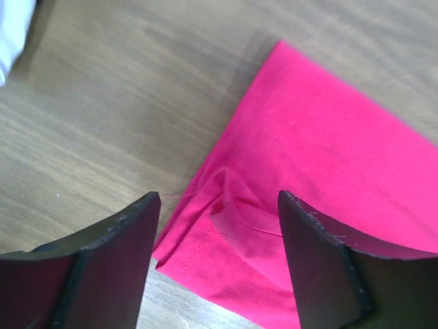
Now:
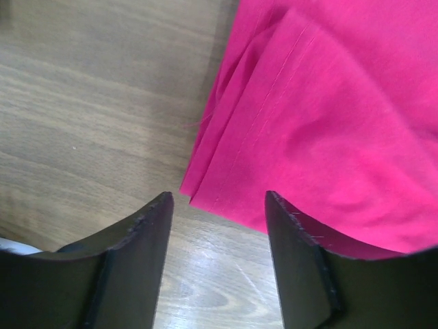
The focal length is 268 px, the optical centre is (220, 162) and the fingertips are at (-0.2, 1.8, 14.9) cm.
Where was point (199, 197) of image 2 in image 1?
[167, 267]
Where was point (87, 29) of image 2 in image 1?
[98, 97]
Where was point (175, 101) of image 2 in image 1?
[163, 174]
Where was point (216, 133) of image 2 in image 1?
[192, 214]
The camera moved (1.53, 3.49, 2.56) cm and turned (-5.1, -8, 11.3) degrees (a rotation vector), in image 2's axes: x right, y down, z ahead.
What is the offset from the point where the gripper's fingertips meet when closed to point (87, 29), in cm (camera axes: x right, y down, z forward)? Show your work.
In image 1: (98, 97)
Lens distortion: small
With the camera's turn undone = (98, 97) rotated by (5.1, 8, -11.3) degrees = (126, 97)
Parallax in y = 97 − 29 = 68 px
Pixels from centre = 97 − 162 = -65 px
Depth = (focal length × move down − pixels from centre × move ahead) ÷ parallax = (268 × 3.49 − (-65) × 2.56) ÷ 68 = (935.32 − (-166.4)) ÷ 68 = 1101.72 ÷ 68 = 16.2 cm
Right of the camera = (x − centre x) × depth ÷ focal length = (87 − 220) × 16.2 ÷ 268 = -8.0 cm
Down from the camera = (y − centre y) × depth ÷ focal length = (29 − 162) × 16.2 ÷ 268 = -8.0 cm
Offset = (right, down, depth) − fingertips = (-8.0, -8.0, 16.2) − (-0.2, 1.8, 14.9) = (-7.8, -9.8, 1.3) cm
Between the fingers? no
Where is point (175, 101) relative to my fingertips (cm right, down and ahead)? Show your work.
In image 1: (163, 174)
Lens distortion: small
With the camera's turn undone = (163, 174) rotated by (5.1, 8, -11.3) degrees = (202, 157)
Parallax in y = 157 − 101 = 56 px
Pixels from centre = 157 − 162 = -5 px
Depth = (focal length × move down − pixels from centre × move ahead) ÷ parallax = (268 × 3.49 − (-5) × 2.56) ÷ 56 = (935.32 − (-12.8)) ÷ 56 = 948.12 ÷ 56 = 16.9 cm
Right of the camera = (x − centre x) × depth ÷ focal length = (175 − 220) × 16.9 ÷ 268 = -2.8 cm
Down from the camera = (y − centre y) × depth ÷ focal length = (101 − 162) × 16.9 ÷ 268 = -3.8 cm
Offset = (right, down, depth) − fingertips = (-2.8, -3.8, 16.9) − (-0.2, 1.8, 14.9) = (-2.6, -5.6, 2.0) cm
Between the fingers? no
